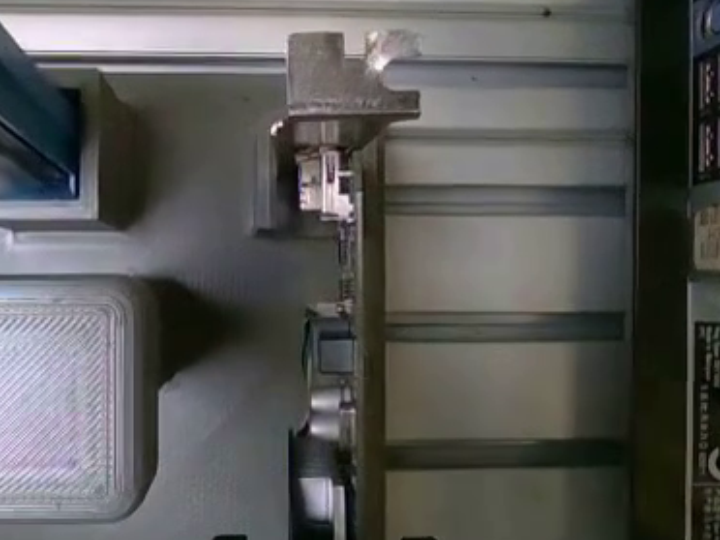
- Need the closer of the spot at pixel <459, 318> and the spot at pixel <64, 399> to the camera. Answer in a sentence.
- It looks like the spot at pixel <64, 399> is nearer.
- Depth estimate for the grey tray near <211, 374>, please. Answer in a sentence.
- Its depth is about 22.3 cm.
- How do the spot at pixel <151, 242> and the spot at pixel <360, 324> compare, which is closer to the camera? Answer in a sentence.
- The closer one is the spot at pixel <360, 324>.
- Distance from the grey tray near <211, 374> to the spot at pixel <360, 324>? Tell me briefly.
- About 8.3 cm apart.
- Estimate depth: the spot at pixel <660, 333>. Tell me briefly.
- Somewhere near 23.5 cm.
